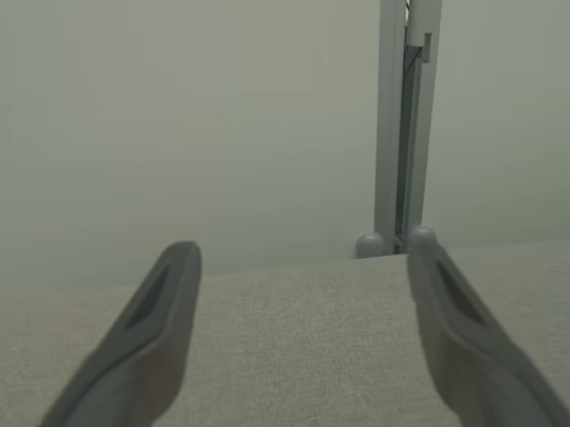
- the depth at the surface at (x=541, y=408)?
A. 38 millimetres
B. 65 millimetres
- B
- In this picture, how far from the camera is the surface at (x=52, y=258)?
A. 1355 millimetres
B. 725 millimetres
- B
- Let me check the distance from the surface at (x=287, y=7) to the surface at (x=385, y=338).
A. 217 millimetres
B. 56 millimetres
C. 425 millimetres
D. 111 millimetres
- C
